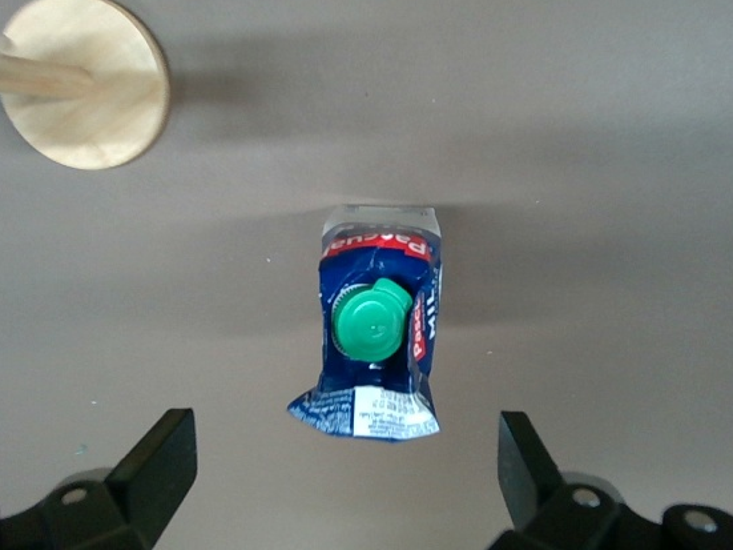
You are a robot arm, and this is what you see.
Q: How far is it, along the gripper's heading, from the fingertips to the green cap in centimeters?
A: 5
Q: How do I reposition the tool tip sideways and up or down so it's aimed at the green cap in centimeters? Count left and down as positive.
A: (-1, -3)
